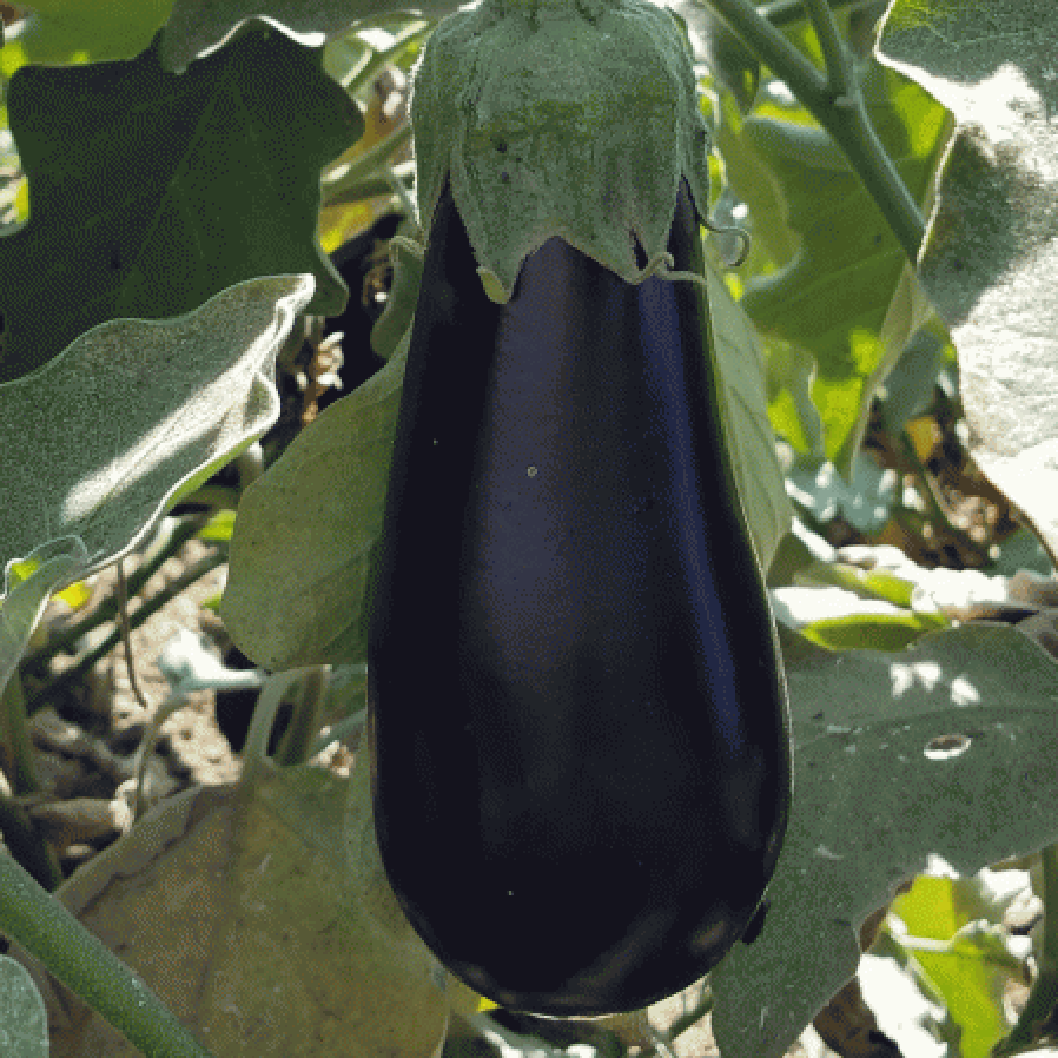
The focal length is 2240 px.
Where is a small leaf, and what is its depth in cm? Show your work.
Pixel: (258, 927)
Edges: (60, 889), (437, 964)
Apparent size = sqrt((437 - 60)**2 + (964 - 889)**2) = 384 px
True size ~ 10.4 cm
Distance from the camera = focal length * true size / apparent size = 2240 * 10.4 / 384 = 60.7 cm
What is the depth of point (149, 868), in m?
0.63
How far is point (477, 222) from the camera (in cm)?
45.4
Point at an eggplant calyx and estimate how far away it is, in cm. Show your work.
Pixel: (637, 279)
Edges: (481, 286), (703, 276)
Apparent size = sqrt((703 - 481)**2 + (286 - 276)**2) = 222 px
True size ~ 4.5 cm
Distance from the camera = focal length * true size / apparent size = 2240 * 4.5 / 222 = 45.4 cm
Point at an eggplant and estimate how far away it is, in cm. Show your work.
Pixel: (573, 635)
Edges: (552, 239), (587, 1009)
Apparent size = sqrt((587 - 552)**2 + (1009 - 239)**2) = 771 px
True size ~ 15.9 cm
Distance from the camera = focal length * true size / apparent size = 2240 * 15.9 / 771 = 46.2 cm
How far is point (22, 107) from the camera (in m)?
0.62
